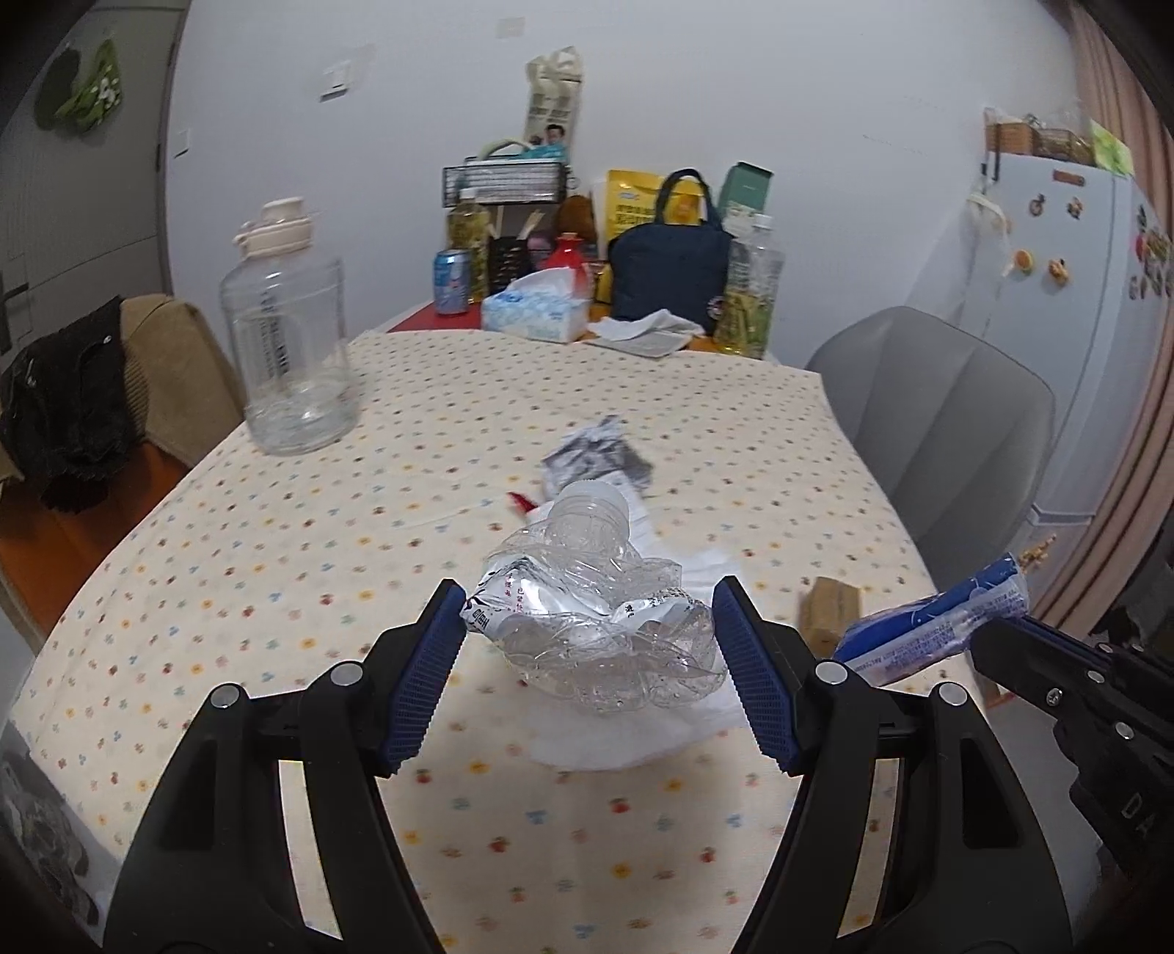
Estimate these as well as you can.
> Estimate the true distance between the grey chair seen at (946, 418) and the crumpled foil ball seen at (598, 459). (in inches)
24.6 in
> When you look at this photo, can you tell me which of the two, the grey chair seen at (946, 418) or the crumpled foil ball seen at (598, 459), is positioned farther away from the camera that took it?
the grey chair
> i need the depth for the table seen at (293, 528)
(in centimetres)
27.7 cm
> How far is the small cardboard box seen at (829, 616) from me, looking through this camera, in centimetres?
22.1 cm
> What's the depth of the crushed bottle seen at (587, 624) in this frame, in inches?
4.0 in
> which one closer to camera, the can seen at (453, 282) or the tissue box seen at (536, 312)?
the tissue box
